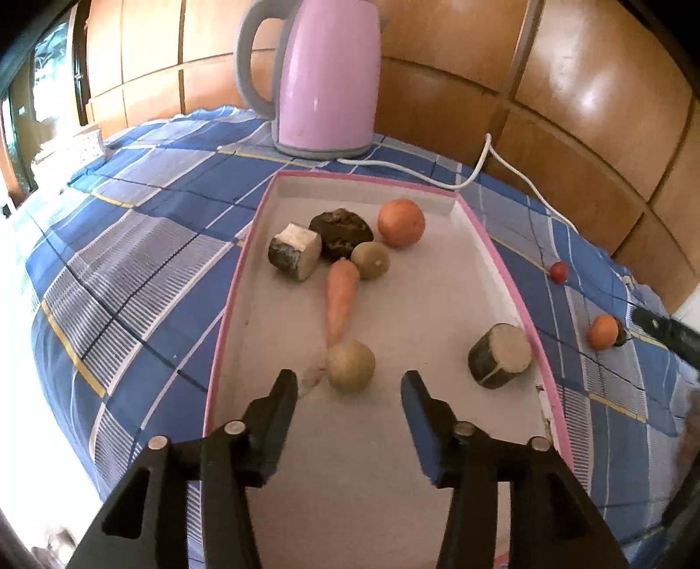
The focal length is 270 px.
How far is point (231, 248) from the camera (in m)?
0.195
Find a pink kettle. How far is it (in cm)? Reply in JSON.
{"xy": [322, 109], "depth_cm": 25.8}
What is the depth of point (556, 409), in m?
0.116
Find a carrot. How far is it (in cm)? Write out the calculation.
Pixel: (344, 275)
Edge pixels: (326, 300), (352, 306)
Size in the image = sqrt((352 - 326)**2 + (306 - 300)**2) = 27 px
Actual size ~ 1.6 cm
Distance from the camera = focal length * actual size / size in the image = 270 * 1.6 / 27 = 16.0 cm
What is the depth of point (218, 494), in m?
0.045
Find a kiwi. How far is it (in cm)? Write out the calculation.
Pixel: (370, 258)
Edge pixels: (362, 243), (381, 275)
Size in the image = sqrt((381 - 362)**2 + (275 - 243)**2) = 37 px
Actual size ~ 2.5 cm
Distance from the camera = focal length * actual size / size in the image = 270 * 2.5 / 37 = 18.2 cm
